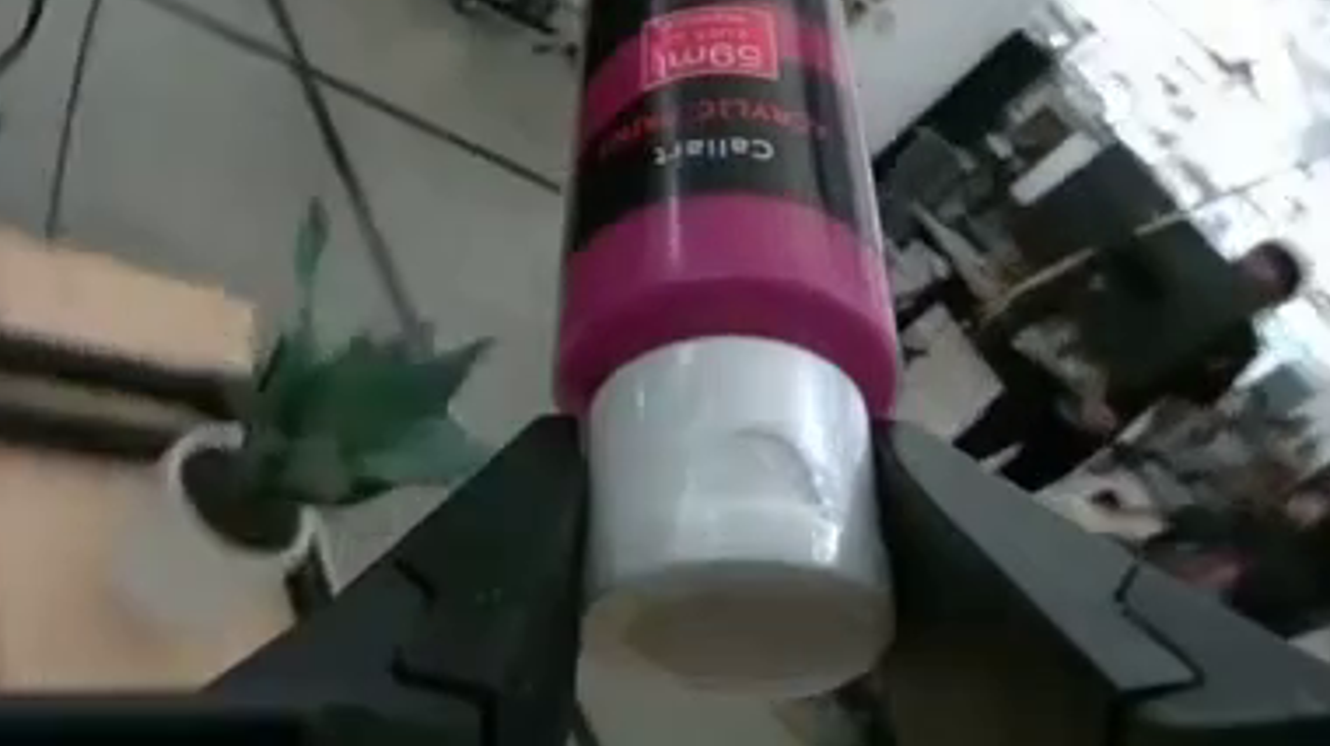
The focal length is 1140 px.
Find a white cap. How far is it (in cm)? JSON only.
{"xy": [729, 425], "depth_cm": 9.5}
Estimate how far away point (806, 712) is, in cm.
299.7
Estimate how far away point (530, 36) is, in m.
5.592
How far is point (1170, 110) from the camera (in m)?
4.579
